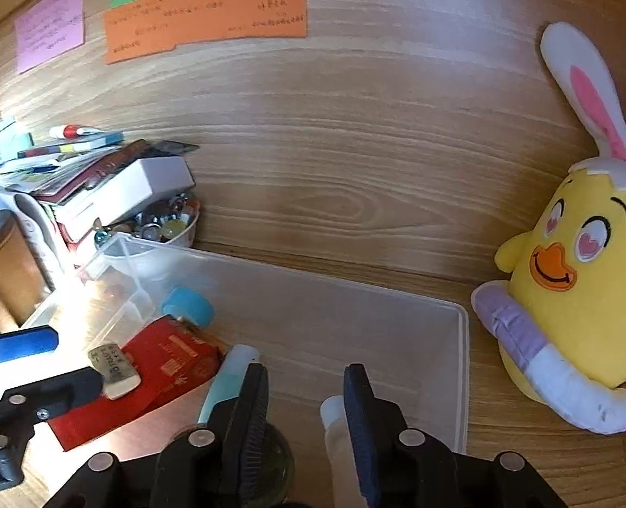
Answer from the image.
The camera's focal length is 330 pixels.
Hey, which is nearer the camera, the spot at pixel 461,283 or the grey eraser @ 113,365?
The grey eraser @ 113,365.

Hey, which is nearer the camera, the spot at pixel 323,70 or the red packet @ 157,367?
The red packet @ 157,367.

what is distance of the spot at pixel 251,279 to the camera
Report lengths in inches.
8.3 inches.

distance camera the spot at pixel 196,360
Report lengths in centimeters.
19.6 centimeters.

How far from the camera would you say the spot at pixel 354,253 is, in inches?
12.9 inches.

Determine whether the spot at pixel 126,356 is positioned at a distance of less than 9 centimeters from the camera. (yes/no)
No.

